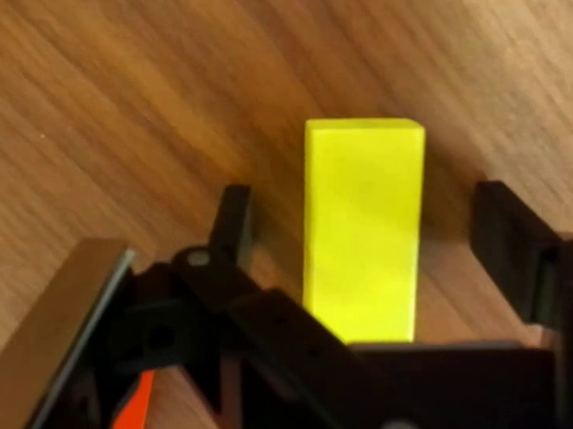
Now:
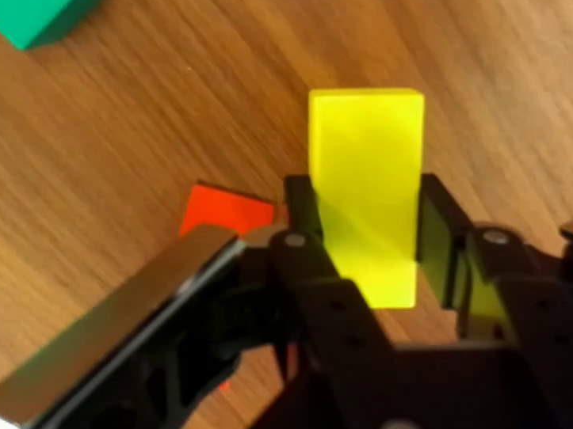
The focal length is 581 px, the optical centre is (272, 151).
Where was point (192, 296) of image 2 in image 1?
on the gripper
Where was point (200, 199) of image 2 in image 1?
hidden
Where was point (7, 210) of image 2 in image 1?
out of view
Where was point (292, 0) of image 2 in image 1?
[160, 43]
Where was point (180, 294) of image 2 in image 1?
on the gripper
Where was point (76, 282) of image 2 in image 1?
out of view
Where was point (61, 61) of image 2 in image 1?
out of view
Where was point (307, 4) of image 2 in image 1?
[179, 46]
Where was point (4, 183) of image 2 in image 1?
out of view
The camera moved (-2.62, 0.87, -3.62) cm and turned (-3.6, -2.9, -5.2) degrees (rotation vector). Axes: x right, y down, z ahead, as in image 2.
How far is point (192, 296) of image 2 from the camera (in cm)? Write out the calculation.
Same point in image 1: it moves with the camera, so can't triangulate
Estimated depth: about 10.9 cm
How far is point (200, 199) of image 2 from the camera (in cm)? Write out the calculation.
Same point in image 1: hidden, so can't triangulate
Estimated depth: about 20.9 cm
